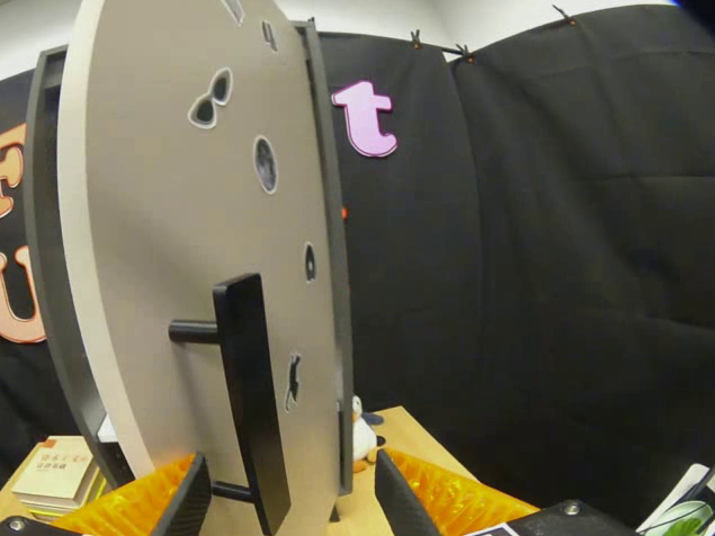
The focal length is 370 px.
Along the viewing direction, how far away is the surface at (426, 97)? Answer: 101.5 centimetres.
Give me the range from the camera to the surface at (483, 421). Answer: 112.8 centimetres.
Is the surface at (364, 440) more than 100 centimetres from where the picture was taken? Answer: No.
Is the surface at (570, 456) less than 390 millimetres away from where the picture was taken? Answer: No.
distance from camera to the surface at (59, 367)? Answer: 30.7 centimetres.
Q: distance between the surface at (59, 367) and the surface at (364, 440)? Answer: 59.6 centimetres.
